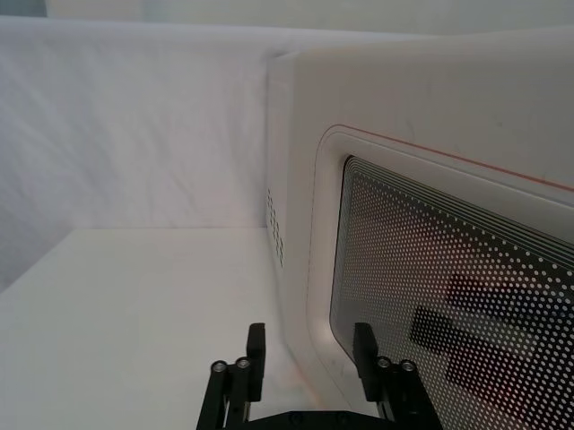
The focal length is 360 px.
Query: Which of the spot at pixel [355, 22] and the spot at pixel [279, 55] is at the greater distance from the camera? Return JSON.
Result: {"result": "spot at pixel [355, 22]"}
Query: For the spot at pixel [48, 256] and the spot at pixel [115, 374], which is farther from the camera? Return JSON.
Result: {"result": "spot at pixel [48, 256]"}
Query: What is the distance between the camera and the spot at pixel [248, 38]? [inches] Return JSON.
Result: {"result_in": 18.3}
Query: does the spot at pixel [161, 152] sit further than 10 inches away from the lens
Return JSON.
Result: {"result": true}
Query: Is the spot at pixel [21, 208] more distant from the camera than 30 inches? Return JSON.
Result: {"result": false}
